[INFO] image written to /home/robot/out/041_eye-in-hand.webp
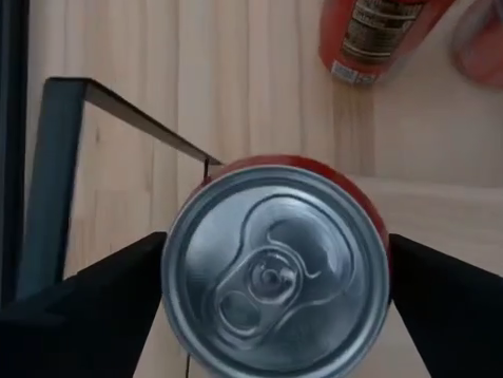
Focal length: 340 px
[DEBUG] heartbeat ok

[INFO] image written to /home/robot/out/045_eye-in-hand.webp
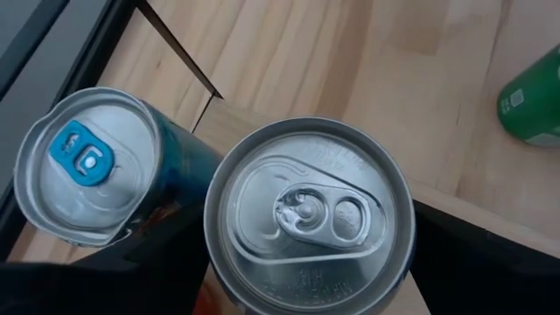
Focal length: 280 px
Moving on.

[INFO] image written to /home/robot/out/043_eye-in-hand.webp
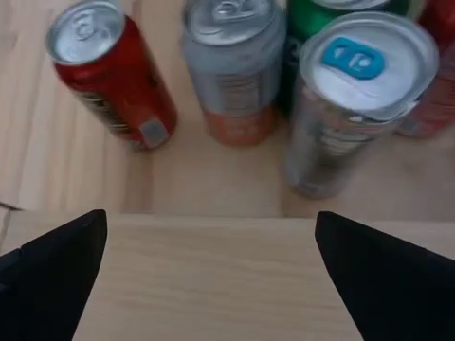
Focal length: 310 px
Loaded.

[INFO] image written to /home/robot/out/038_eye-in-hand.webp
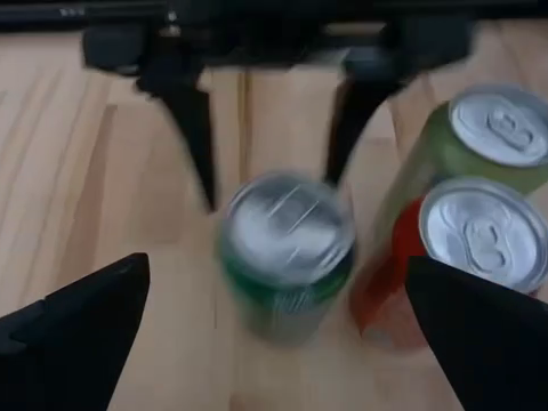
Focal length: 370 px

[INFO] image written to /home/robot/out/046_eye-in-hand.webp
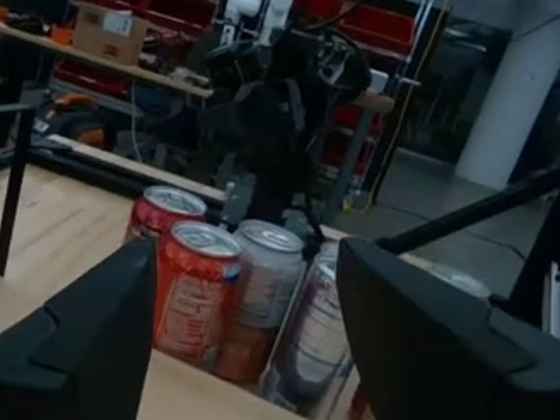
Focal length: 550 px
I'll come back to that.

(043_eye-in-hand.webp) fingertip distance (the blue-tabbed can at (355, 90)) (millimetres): 86
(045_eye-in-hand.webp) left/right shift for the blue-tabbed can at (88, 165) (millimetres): left 70
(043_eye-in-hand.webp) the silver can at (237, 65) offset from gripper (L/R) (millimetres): right 18
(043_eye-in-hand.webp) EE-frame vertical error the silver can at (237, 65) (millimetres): up 54
